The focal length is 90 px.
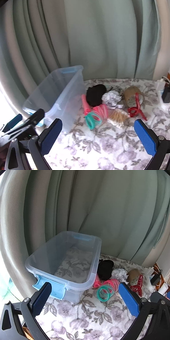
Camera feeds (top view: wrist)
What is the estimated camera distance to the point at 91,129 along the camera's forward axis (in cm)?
31.0

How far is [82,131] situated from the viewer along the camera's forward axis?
1.034ft

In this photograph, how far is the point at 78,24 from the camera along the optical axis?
340mm

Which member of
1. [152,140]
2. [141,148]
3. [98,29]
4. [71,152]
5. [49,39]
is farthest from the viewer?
[49,39]

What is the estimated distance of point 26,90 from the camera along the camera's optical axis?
345mm

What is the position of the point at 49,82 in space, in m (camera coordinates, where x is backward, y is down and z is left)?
(-0.463, -0.021, 0.200)

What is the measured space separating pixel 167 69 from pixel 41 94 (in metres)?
0.723

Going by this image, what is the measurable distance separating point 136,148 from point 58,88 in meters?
0.506

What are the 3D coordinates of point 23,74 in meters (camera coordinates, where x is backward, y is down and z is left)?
(-0.313, -0.053, 0.273)

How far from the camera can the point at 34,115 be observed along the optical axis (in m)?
0.121

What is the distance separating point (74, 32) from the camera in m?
0.374

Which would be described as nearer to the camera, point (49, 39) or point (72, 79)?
point (72, 79)

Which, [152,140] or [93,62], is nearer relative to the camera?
[152,140]

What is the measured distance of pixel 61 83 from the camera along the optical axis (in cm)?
53.9

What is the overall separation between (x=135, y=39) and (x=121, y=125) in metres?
0.368

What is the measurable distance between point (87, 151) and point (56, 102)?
0.201 metres

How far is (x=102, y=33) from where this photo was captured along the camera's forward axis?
1.153 feet

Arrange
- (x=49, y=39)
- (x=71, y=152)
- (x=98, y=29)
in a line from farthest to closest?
1. (x=49, y=39)
2. (x=98, y=29)
3. (x=71, y=152)

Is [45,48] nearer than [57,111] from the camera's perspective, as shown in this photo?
No

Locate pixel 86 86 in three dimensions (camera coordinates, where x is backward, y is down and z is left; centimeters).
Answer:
(-54.7, 0.9, -1.1)

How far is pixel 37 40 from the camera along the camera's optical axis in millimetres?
401

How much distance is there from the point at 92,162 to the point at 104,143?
3.30 inches

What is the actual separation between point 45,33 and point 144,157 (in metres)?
0.727
